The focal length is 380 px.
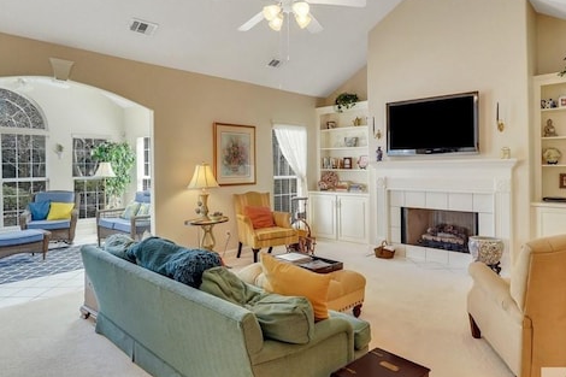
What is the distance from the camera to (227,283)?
7.04ft

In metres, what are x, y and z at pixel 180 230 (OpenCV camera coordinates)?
(-1.45, 0.58, 5.31)

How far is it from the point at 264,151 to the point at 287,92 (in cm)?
119

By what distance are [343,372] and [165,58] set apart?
14.5 ft

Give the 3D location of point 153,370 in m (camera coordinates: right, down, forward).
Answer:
(-0.88, 1.22, 2.62)

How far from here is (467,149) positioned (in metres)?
4.96

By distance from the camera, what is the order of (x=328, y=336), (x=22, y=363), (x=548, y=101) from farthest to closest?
(x=548, y=101) > (x=22, y=363) > (x=328, y=336)

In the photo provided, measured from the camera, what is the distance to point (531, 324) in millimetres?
2294

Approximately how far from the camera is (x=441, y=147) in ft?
16.9

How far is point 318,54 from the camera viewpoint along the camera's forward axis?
5877 millimetres

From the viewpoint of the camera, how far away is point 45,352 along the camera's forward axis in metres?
2.99

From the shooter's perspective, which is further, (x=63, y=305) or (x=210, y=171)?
(x=210, y=171)

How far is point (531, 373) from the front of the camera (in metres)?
2.35

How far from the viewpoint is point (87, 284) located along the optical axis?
357 centimetres

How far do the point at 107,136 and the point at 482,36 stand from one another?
24.6ft

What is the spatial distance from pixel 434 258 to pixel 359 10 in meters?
3.69

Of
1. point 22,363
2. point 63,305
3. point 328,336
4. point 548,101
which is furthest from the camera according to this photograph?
point 548,101

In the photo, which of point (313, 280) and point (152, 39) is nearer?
point (313, 280)

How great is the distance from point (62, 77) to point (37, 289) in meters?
2.48

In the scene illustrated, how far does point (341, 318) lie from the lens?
2.25 metres

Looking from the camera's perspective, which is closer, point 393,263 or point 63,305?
point 63,305

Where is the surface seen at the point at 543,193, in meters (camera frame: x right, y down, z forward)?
(3.39, 0.05, 4.94)

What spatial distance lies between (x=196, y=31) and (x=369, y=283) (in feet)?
12.2
